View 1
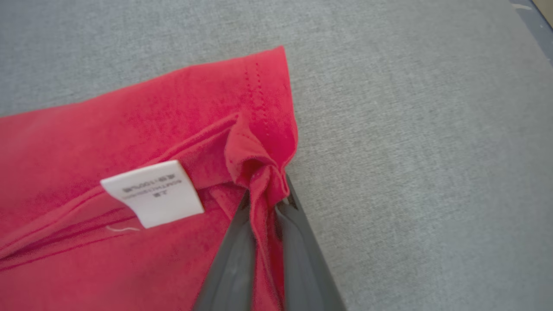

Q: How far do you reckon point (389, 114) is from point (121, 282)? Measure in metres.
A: 0.159 m.
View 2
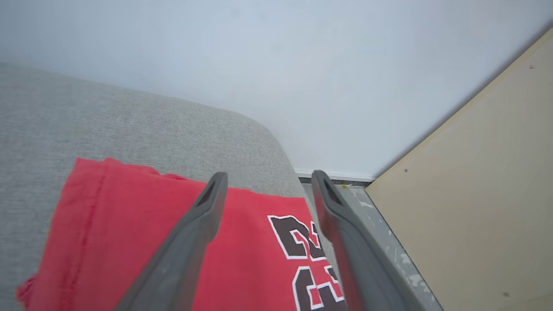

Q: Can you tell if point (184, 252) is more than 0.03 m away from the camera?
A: Yes.
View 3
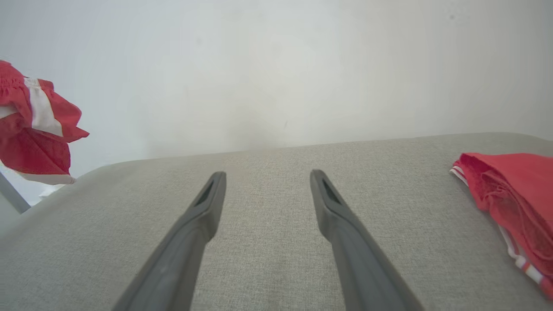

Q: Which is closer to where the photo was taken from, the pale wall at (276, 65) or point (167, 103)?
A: The pale wall at (276, 65).
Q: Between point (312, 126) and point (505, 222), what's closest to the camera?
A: Point (505, 222).
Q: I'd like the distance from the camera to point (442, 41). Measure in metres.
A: 0.434 m.
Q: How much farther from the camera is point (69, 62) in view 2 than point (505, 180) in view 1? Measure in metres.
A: 0.200 m.
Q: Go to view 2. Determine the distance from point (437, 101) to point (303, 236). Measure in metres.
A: 0.740 m.
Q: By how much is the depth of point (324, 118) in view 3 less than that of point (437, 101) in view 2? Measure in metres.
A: 0.103 m.
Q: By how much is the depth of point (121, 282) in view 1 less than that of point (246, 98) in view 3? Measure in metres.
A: 0.483 m.
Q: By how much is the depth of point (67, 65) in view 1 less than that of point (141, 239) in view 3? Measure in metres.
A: 0.156 m.
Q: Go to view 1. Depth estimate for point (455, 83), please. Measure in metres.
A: 0.126 m.
